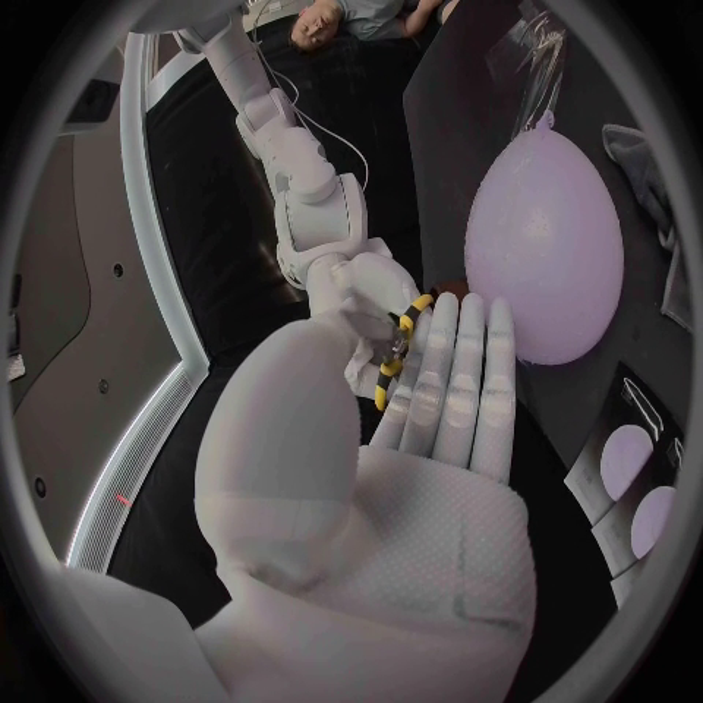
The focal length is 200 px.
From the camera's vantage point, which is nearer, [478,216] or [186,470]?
[478,216]

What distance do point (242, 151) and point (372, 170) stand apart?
821 mm

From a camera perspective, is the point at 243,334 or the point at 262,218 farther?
the point at 243,334

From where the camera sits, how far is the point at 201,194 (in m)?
0.919

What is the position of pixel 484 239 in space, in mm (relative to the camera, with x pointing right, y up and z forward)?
(114, 78, 141)

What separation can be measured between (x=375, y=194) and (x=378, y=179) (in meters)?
0.077

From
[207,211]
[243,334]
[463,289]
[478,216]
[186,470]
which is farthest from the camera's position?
[243,334]

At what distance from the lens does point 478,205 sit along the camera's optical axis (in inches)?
5.66

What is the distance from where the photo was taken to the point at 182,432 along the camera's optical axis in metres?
0.955

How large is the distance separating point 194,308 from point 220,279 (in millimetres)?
334

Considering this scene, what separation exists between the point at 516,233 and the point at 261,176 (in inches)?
52.88

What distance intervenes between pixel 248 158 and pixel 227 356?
118.5 centimetres

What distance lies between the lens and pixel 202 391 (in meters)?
1.248

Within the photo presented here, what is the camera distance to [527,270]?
0.341 feet

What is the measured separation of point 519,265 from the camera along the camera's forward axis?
0.110m

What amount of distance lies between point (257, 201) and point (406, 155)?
3.138 ft

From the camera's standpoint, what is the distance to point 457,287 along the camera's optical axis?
364 millimetres

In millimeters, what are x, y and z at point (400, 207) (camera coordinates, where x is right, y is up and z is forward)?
(297, 733, 1119)

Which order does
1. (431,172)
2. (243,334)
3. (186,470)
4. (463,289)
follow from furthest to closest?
(243,334), (186,470), (431,172), (463,289)

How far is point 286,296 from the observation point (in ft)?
4.317

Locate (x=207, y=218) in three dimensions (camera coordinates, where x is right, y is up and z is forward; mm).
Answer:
(-976, 704, 998)

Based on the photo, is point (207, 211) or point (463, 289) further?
point (207, 211)

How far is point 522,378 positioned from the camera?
0.279 m
